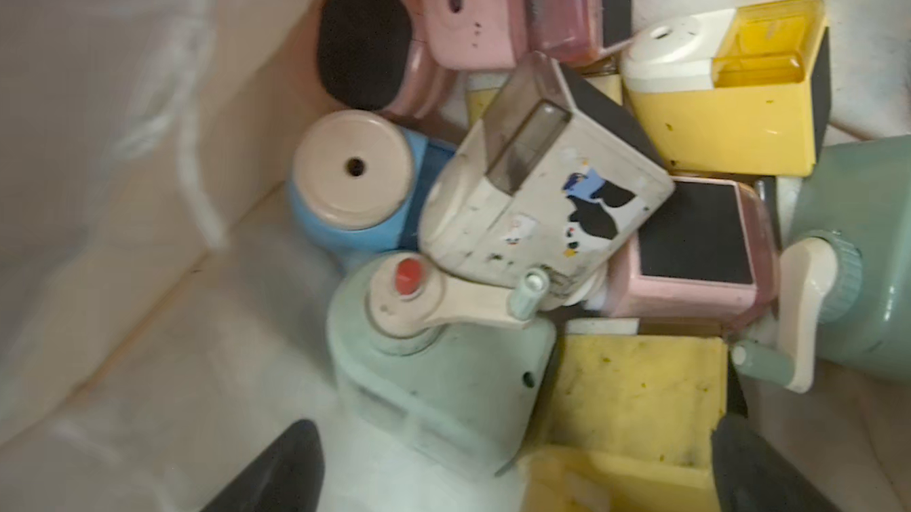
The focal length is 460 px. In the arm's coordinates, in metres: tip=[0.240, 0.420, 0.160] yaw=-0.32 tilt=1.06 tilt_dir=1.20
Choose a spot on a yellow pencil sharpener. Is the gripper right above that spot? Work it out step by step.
Yellow pencil sharpener: pixel (722, 73)
Spot straight below the gripper: (492, 480)
Offset right in the picture ≈ 0.087 m
Offset up in the picture ≈ 0.133 m
Picture right, in the arm's axes = (cos(yaw), sin(yaw)) = (cos(-0.32), sin(-0.32)) = (0.949, -0.315)
Picture up, in the arm's axes = (-sin(yaw), cos(yaw)) = (0.315, 0.949)
Move = offset right · picture right + offset up · picture up = 0.087 · (0.949, -0.315) + 0.133 · (0.315, 0.949) = (0.124, 0.099) m
Target = tip + move = (0.240, 0.420) + (0.124, 0.099) = (0.364, 0.519) m
Distance to move = √(0.124² + 0.099²) = 0.159 m
Lined up (within 0.02 m)? 0.159 ≥ 0.02, so no
